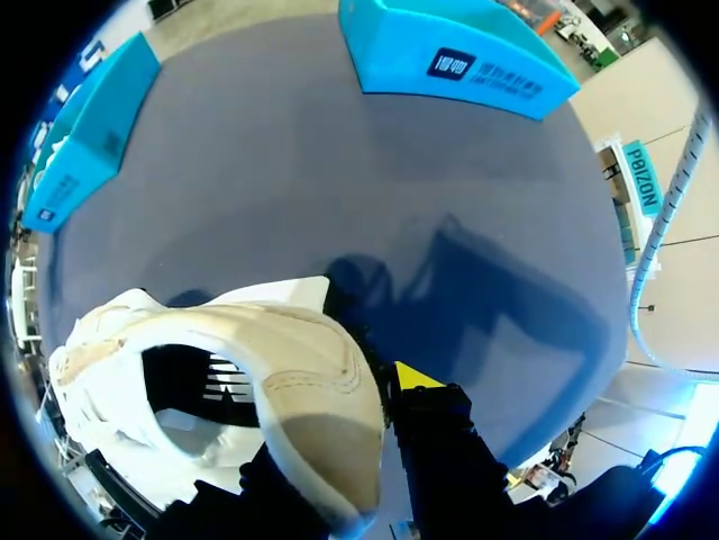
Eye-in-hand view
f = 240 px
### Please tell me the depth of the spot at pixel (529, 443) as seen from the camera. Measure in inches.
Somewhere near 10.8 in.

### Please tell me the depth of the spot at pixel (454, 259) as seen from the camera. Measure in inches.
Somewhere near 10.1 in.

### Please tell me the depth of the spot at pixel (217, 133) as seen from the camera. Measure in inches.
Somewhere near 8.3 in.

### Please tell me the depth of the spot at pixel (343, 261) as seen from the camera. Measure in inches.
Somewhere near 9.2 in.

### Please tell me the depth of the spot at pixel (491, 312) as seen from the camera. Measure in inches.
Somewhere near 10.4 in.

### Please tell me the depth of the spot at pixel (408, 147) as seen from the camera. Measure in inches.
Somewhere near 10.0 in.

